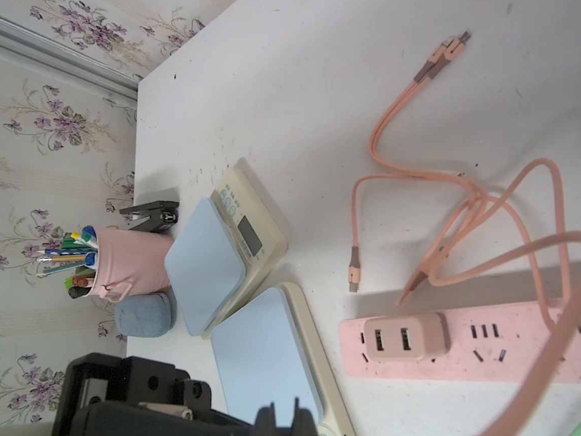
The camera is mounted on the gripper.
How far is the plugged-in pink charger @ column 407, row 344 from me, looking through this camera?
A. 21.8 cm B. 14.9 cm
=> A.
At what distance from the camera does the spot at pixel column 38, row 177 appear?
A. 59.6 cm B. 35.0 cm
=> A.
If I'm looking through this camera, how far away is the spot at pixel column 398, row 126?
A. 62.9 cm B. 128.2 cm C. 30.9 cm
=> C.
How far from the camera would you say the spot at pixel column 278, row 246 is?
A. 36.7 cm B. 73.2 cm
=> A.
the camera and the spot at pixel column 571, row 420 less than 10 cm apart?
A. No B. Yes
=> A.
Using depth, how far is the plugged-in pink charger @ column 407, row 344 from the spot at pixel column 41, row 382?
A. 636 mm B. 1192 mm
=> A.
